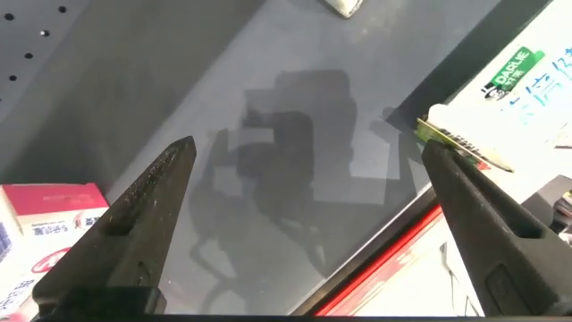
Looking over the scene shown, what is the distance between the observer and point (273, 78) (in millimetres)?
182

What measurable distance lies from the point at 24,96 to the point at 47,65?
0.036 metres

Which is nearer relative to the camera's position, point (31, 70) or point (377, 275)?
point (377, 275)

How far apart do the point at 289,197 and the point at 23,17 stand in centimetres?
25.3

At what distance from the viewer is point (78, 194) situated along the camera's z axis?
206 millimetres

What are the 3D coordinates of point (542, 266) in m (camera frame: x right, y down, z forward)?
(0.060, 0.024, 0.068)

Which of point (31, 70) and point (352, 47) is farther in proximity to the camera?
point (31, 70)

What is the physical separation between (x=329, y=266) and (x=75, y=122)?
0.758 ft

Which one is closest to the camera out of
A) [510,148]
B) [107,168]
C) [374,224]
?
[510,148]

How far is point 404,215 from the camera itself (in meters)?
0.151

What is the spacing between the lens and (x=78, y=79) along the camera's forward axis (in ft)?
0.780

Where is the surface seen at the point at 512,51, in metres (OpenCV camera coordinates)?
(0.089, -0.045, 0.114)

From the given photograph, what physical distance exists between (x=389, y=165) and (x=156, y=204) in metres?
0.115

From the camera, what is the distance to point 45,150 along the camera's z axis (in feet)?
0.804

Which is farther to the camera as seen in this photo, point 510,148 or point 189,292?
point 189,292

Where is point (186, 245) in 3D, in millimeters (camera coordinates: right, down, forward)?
(-67, 54, 191)

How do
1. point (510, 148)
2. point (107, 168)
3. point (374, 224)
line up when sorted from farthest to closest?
point (107, 168) > point (374, 224) > point (510, 148)

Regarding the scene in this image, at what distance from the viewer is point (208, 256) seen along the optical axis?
185 mm

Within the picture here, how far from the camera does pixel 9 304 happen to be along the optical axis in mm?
188

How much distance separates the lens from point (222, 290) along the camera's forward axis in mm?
179

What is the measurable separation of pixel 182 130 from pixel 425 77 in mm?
155

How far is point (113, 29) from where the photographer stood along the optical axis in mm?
230

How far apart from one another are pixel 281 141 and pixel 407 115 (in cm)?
7.2
